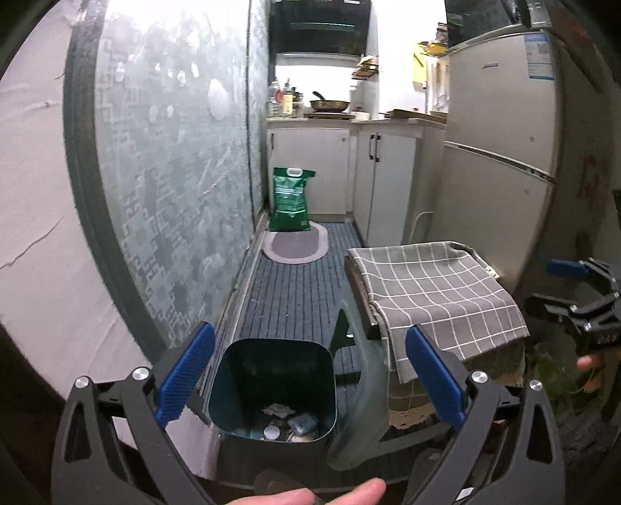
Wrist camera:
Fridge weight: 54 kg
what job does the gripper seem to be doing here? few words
possibly dealing with the trash
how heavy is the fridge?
The fridge weighs 54 kg.
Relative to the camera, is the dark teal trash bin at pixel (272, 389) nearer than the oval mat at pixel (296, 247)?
Yep.
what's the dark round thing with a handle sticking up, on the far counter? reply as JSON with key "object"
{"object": "frying pan"}
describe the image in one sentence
A wide-angle view down a narrow kitchen, with blue-padded gripper jaws in front, an open bin on the floor, a cloth-draped stool, a fridge on the right and a green bag by the white cabinets.
